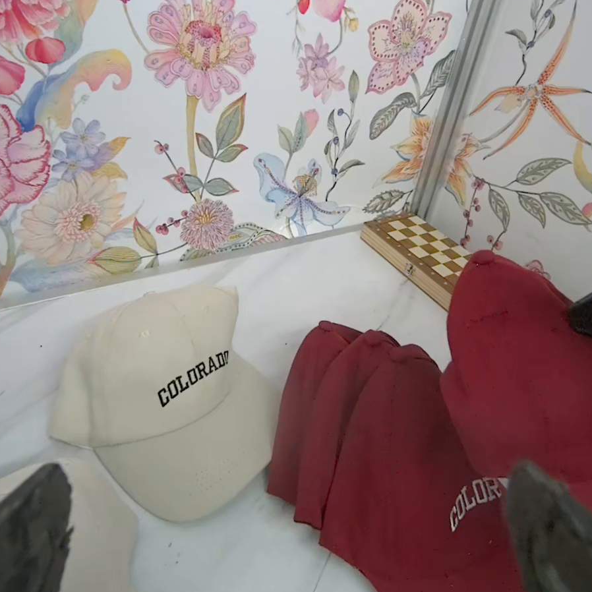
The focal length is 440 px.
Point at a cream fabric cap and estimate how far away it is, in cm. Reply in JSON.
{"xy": [161, 400], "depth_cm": 41.5}
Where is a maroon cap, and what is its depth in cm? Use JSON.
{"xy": [412, 523], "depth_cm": 34.4}
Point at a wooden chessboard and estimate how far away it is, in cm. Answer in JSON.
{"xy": [416, 249], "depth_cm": 73.4}
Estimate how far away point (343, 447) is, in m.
0.367
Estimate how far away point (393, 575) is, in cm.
34.5
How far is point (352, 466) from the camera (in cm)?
35.9
